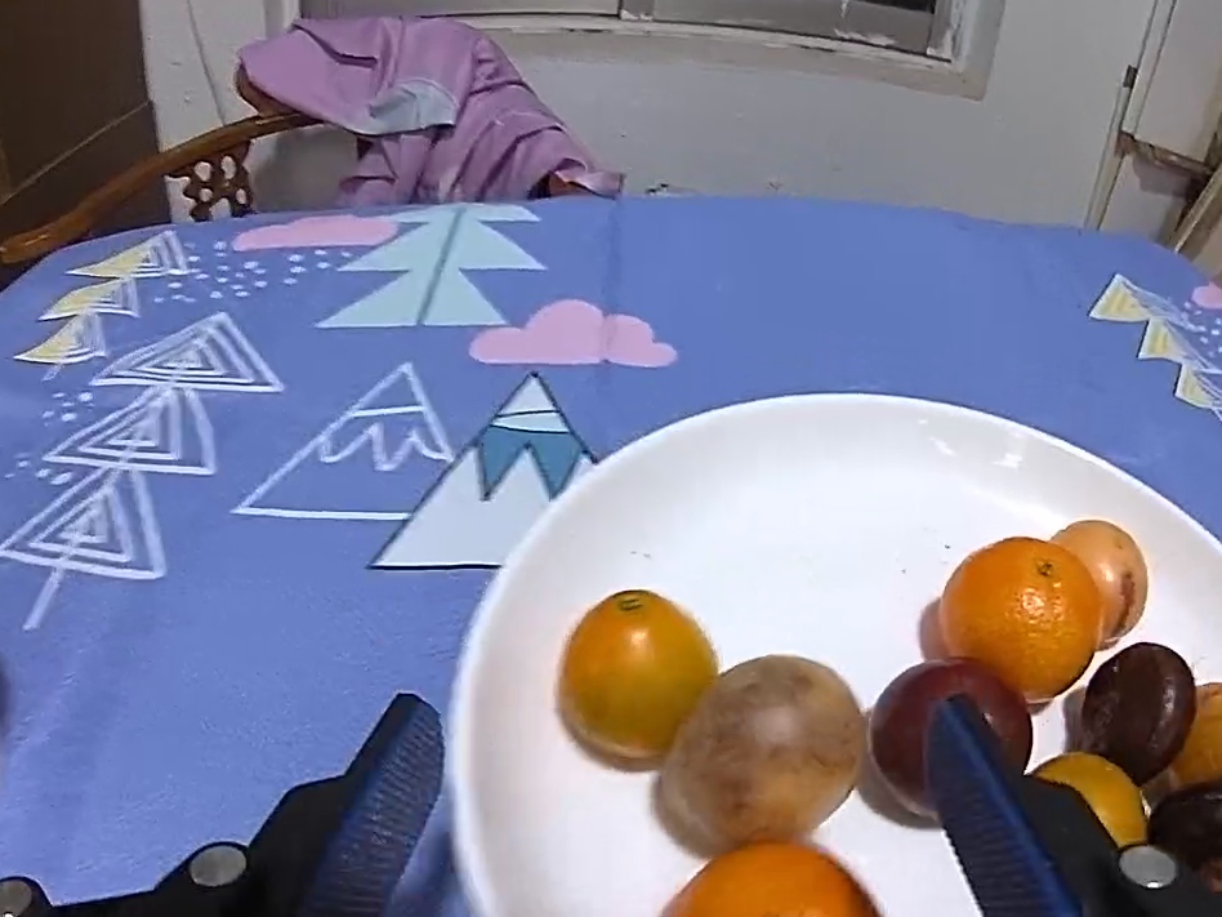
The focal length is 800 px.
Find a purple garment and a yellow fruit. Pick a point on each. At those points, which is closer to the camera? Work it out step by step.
Purple garment: at (453, 124), depth ≈ 81.9 cm
Yellow fruit: at (640, 659), depth ≈ 17.0 cm
Compare the depths: 17.0 < 81.9
Closer: yellow fruit
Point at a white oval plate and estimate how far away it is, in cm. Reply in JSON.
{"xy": [811, 525], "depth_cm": 25.4}
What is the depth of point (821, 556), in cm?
24.8
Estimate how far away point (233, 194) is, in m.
0.844
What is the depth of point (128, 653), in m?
0.200
